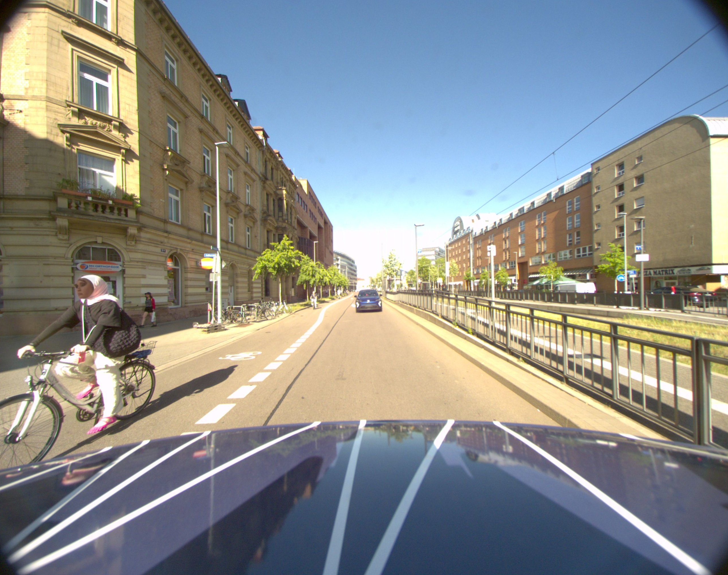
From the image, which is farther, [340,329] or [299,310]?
[299,310]

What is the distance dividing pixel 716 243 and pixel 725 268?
266cm

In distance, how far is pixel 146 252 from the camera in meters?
12.3

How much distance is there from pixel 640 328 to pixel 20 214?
928 inches

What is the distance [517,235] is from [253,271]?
5797 centimetres

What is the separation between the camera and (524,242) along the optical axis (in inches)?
2229

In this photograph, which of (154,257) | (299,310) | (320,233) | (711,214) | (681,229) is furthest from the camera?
(320,233)

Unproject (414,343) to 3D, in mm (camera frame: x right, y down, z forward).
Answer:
(1507, 1685, 7773)

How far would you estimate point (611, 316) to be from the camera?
40.0 ft

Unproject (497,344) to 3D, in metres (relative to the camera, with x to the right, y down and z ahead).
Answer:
(2.68, 1.16, 5.23)

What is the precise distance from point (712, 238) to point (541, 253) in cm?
2565

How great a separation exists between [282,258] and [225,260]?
4211mm

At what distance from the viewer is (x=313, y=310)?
22.5 meters

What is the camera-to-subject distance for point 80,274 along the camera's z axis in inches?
421

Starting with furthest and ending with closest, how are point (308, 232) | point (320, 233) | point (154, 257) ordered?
point (320, 233)
point (308, 232)
point (154, 257)

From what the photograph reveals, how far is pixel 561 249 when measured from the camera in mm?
45750

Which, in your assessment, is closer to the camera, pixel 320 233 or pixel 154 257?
pixel 154 257

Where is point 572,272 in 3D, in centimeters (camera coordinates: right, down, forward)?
(3447, -245, 4322)

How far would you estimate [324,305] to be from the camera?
30.5 metres

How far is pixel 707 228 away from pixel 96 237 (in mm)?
47332

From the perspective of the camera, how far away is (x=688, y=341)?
7532 mm

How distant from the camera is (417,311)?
12.9 meters

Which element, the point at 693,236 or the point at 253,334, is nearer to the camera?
the point at 253,334
